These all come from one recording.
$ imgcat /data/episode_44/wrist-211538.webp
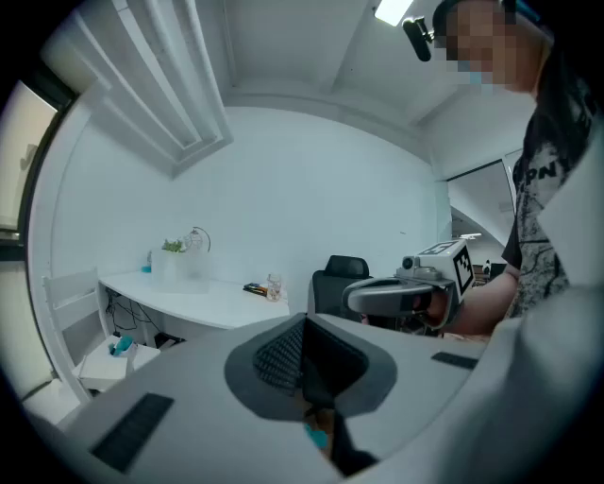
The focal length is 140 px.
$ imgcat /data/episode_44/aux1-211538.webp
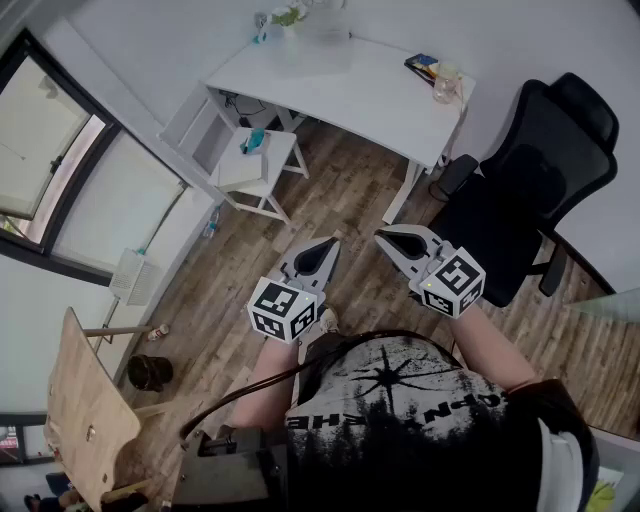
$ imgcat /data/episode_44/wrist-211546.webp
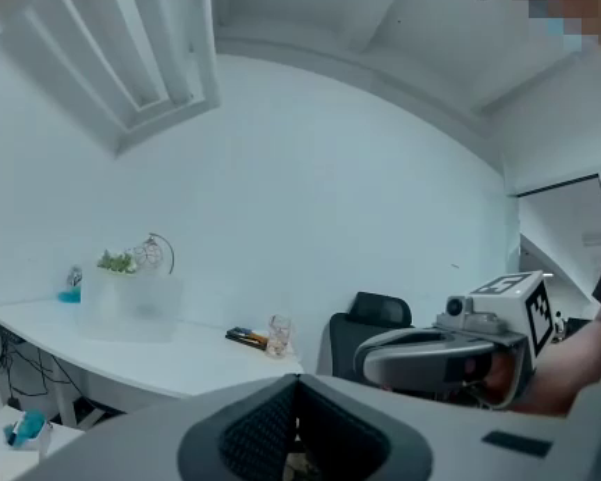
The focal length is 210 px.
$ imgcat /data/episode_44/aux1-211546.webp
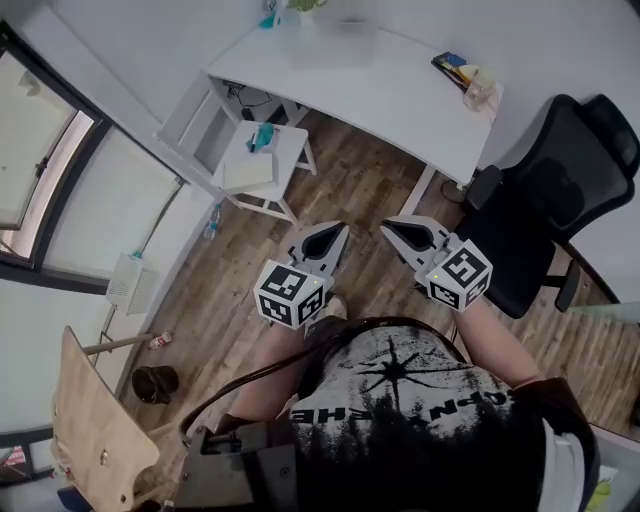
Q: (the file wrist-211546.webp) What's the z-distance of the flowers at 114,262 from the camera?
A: 639 millimeters.
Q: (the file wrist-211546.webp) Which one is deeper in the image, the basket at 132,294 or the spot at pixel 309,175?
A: The spot at pixel 309,175.
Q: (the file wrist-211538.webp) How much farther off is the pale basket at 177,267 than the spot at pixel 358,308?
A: 621 millimeters.
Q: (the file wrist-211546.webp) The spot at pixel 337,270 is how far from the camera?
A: 1139 millimeters.
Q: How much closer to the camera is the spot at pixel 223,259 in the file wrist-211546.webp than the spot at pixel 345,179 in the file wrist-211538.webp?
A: 199 millimeters.
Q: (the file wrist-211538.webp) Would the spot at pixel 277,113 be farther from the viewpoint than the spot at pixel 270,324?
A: Yes.
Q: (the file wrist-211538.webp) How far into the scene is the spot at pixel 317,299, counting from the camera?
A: 1019 millimeters.
